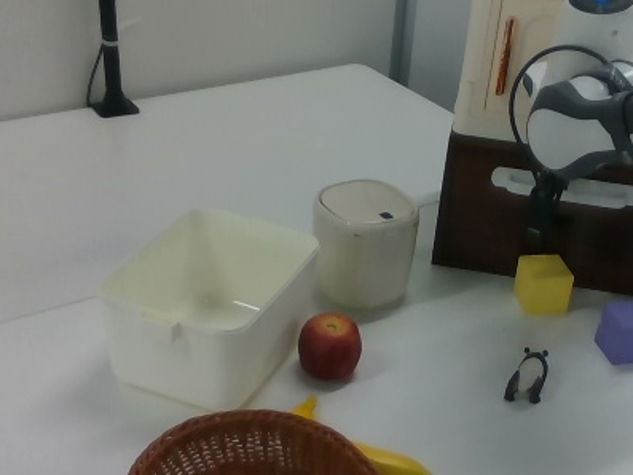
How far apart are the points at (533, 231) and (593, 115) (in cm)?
33.8
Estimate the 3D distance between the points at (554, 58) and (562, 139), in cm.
13.9
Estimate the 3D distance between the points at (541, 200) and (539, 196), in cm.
0.5
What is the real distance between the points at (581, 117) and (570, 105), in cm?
1.9
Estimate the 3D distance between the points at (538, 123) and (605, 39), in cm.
11.9
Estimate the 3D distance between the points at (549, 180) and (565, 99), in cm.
24.1
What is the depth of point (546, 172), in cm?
120.0
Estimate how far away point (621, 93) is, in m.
0.98
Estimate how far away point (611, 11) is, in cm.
100.3
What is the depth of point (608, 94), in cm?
97.9
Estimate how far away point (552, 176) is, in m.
1.20
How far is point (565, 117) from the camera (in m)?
0.97
